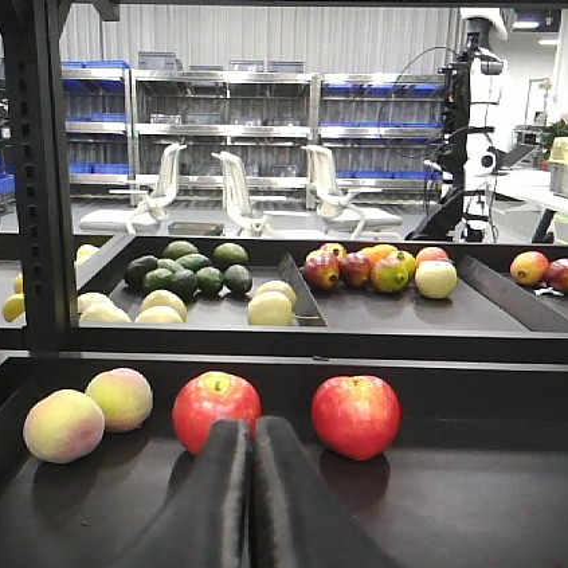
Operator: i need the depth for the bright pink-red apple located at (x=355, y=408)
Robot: 0.700 metres
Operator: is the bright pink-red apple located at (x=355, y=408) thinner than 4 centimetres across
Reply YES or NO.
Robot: NO
